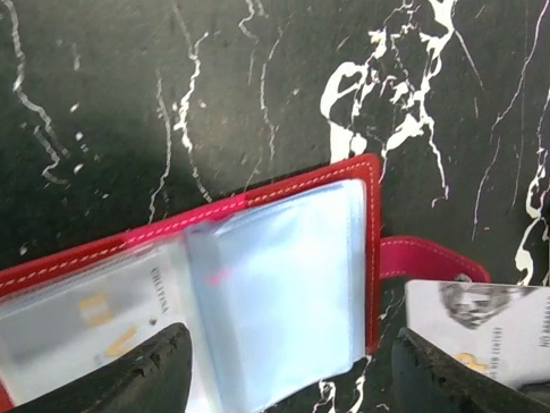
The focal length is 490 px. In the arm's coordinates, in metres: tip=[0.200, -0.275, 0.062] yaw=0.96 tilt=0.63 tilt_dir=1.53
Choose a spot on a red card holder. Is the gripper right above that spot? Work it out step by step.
Red card holder: pixel (411, 256)
Going straight down, the gripper lands at: (237, 280)
Offset right in the image ≈ 0.085 m
Offset up in the image ≈ -0.015 m (measured parallel to the ground, though from here the point appears above the landing spot)
Image right, in the arm's axes = (cos(yaw), sin(yaw)) = (cos(0.96), sin(0.96)) = (0.574, 0.819)
Image up, in the arm's axes = (-sin(yaw), cos(yaw)) = (-0.819, 0.574)
Move = offset right × image right + offset up × image up = 0.085 × (0.574, 0.819) + (-0.015) × (-0.819, 0.574) = (0.061, 0.061) m
Goal = tip + move = (0.200, -0.275) + (0.061, 0.061) = (0.261, -0.214) m
Length of the move = √(0.061² + 0.061²) = 0.086 m
Lined up (within 0.02 m)? 0.086 ≥ 0.02, so no
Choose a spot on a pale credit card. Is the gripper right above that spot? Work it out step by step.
Pale credit card: pixel (498, 325)
Going straight down, the gripper lands at: (237, 280)
Offset right in the image ≈ 0.071 m
Offset up in the image ≈ -0.010 m
Image right, in the arm's axes = (cos(yaw), sin(yaw)) = (cos(0.96), sin(0.96)) = (0.574, 0.819)
Image up, in the arm's axes = (-sin(yaw), cos(yaw)) = (-0.819, 0.574)
Move = offset right × image right + offset up × image up = 0.071 × (0.574, 0.819) + (-0.010) × (-0.819, 0.574) = (0.049, 0.052) m
Goal = tip + move = (0.200, -0.275) + (0.049, 0.052) = (0.249, -0.223) m
Length of the move = √(0.049² + 0.052²) = 0.071 m
Lined up (within 0.02 m)? 0.071 ≥ 0.02, so no
